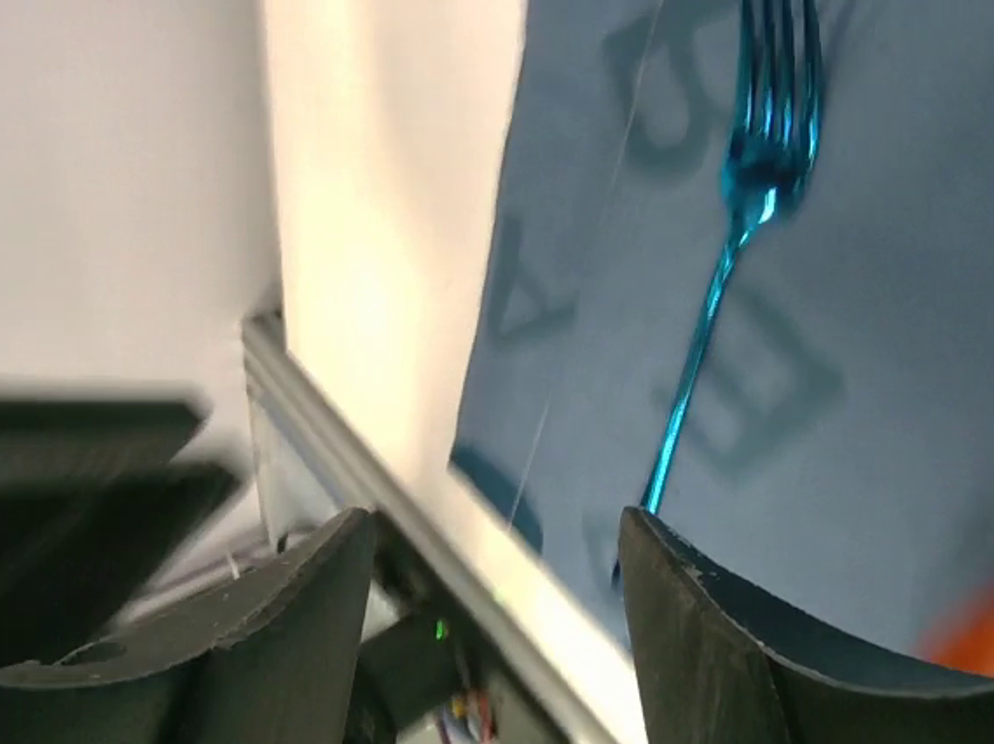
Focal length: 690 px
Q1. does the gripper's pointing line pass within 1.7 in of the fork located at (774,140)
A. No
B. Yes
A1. A.

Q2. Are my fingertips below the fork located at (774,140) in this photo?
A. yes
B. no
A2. A.

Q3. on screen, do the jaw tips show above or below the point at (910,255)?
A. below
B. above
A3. A.

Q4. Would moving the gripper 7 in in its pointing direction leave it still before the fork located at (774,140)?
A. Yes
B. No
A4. B.

